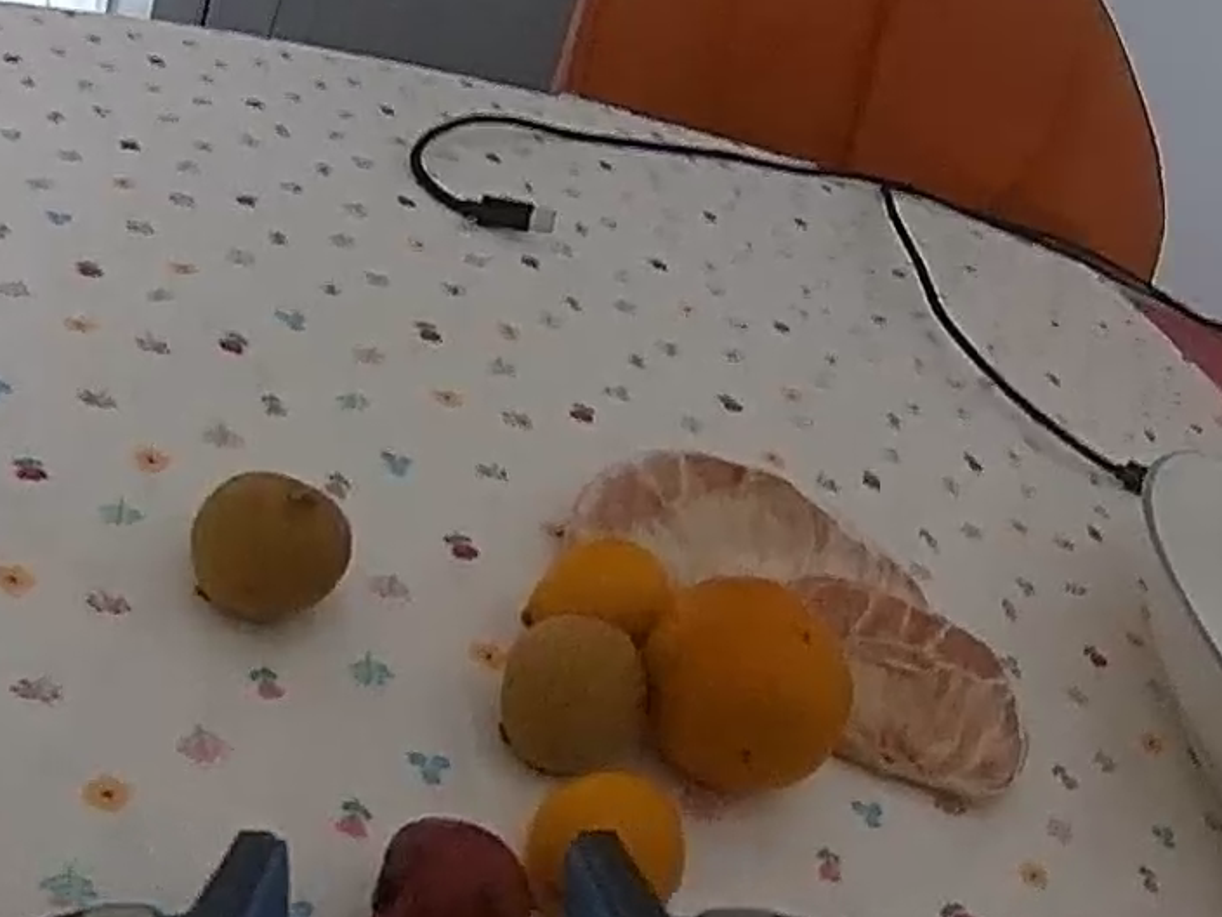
Mirror this picture across its vertical midline: is the brown kiwi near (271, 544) now right or left of centre?
Right.

Which half, bottom or top, does the brown kiwi occupy after the frame is given a three-quarter turn clockwise?
Bottom.

